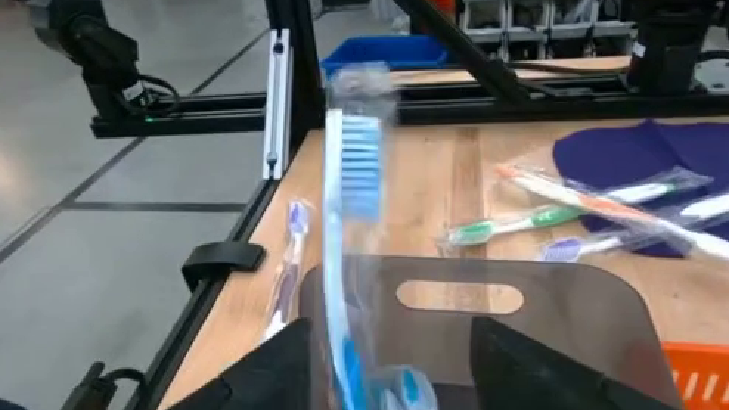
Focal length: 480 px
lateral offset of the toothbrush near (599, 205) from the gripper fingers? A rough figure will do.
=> right by 7 inches
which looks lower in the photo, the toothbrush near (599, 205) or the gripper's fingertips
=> the gripper's fingertips
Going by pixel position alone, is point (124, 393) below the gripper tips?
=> yes
